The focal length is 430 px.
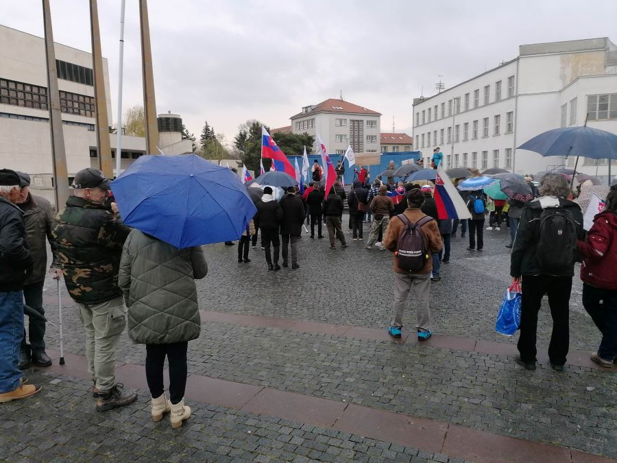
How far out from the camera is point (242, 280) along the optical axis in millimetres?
8672

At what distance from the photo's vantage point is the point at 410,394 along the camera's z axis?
3.92 meters

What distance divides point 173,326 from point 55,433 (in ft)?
4.50

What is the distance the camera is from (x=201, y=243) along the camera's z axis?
9.38 feet

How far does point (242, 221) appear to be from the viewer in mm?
3006

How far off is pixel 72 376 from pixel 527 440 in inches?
168

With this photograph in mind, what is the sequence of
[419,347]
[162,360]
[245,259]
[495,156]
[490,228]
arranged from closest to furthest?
1. [162,360]
2. [419,347]
3. [245,259]
4. [490,228]
5. [495,156]

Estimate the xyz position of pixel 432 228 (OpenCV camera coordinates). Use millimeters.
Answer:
(1510, -42, 5180)

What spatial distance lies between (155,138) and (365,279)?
15297mm

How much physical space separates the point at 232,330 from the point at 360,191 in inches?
319

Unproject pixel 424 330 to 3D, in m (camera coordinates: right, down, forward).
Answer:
(1.40, 1.20, 5.17)

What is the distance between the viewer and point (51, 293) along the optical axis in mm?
7977

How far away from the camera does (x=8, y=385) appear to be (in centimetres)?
388

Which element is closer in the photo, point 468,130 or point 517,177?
point 517,177

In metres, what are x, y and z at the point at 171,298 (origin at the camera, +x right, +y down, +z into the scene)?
(-1.02, 0.50, 3.18)

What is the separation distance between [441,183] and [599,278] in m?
3.59

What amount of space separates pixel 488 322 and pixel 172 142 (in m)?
56.3

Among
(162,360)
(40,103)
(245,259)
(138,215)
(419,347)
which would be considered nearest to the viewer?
(138,215)

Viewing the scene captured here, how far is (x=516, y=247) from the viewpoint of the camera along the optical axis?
4.30 meters

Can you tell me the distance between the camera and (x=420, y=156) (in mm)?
28156

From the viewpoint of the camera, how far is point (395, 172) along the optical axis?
659 inches

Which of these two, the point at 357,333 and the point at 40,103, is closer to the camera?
the point at 357,333

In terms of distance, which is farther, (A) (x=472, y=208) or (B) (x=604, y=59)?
(B) (x=604, y=59)
